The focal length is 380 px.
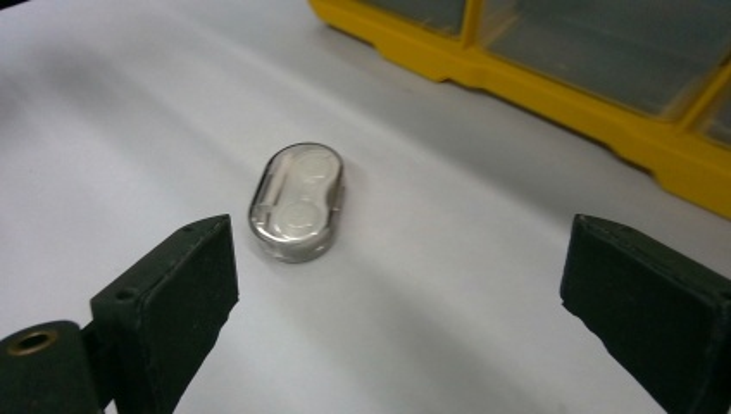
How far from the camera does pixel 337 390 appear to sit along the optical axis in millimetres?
141

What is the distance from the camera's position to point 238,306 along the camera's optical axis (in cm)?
16.3

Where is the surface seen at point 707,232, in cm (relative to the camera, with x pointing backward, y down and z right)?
(-17.2, 1.2, 15.9)

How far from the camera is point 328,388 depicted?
142 millimetres

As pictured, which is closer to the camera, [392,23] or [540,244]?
[540,244]

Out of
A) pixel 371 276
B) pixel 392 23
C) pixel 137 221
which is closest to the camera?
pixel 371 276

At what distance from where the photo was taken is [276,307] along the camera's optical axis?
162mm

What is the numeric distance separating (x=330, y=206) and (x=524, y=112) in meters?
0.137

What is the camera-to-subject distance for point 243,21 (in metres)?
0.314

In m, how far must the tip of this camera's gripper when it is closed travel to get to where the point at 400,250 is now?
0.065

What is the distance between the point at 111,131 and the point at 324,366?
8.09 inches

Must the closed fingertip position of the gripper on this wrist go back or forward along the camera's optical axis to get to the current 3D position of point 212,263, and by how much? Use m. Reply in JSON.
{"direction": "back", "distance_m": 0.032}

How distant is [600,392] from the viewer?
136mm

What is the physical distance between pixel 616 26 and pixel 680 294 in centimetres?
15.9

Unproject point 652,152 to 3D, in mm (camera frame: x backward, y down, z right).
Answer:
(-181, -26, 140)

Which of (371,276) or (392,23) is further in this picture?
(392,23)

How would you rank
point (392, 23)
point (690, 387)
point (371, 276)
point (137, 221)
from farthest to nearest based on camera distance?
point (392, 23) > point (137, 221) > point (371, 276) > point (690, 387)

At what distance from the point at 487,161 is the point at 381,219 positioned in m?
0.069

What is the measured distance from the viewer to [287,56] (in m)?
0.280

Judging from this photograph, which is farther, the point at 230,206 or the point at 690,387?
the point at 230,206

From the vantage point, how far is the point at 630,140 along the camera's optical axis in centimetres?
18.6

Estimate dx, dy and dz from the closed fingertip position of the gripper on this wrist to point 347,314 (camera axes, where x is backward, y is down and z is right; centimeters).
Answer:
(-4.6, 3.9, -1.6)

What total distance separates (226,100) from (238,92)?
0.44 inches

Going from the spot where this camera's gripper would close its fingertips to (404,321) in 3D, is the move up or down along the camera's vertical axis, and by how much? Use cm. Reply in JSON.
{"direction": "down", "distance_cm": 4.1}

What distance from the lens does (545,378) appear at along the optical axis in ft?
0.457

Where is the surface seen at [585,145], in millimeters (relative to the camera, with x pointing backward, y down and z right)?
(-209, -34, 123)

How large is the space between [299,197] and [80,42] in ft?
0.910
